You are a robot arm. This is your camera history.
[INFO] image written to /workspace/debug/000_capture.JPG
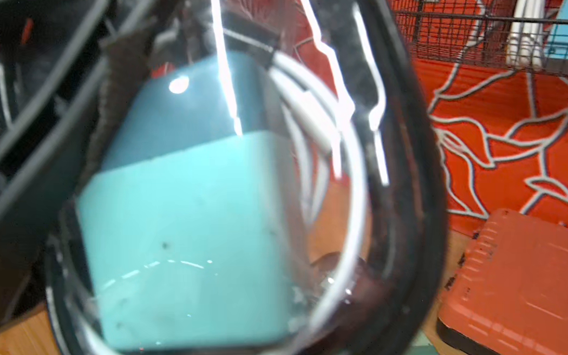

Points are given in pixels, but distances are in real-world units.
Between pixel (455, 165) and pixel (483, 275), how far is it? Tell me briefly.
Just about 23.5 cm.
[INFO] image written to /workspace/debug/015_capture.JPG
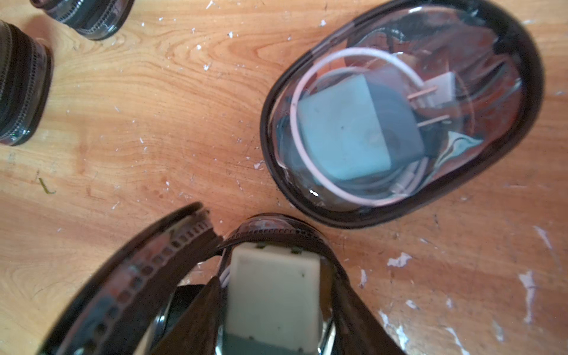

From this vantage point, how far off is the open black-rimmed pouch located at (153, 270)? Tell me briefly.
Roughly 6.2 cm.
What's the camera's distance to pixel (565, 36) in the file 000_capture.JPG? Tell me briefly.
Maybe 42.0 cm.
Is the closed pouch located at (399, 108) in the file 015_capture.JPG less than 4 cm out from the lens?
No
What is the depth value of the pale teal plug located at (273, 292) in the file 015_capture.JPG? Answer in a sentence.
The camera is 8.0 cm from the pale teal plug located at (273, 292) in the file 015_capture.JPG.
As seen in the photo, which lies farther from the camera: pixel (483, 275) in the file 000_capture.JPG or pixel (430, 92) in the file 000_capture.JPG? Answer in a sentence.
I'd go with pixel (430, 92) in the file 000_capture.JPG.
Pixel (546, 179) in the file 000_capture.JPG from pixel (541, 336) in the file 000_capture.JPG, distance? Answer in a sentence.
I'd say 27.1 cm.
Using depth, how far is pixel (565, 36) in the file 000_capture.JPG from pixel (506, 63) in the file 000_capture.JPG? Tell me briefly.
Just about 5.5 cm.
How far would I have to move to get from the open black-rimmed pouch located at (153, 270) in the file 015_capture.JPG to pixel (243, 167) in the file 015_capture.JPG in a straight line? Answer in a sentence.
I get 7.9 cm.
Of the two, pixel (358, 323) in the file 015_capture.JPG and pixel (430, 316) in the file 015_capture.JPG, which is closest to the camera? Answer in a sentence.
That would be pixel (358, 323) in the file 015_capture.JPG.
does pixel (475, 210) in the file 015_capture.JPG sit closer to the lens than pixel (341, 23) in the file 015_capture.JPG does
Yes
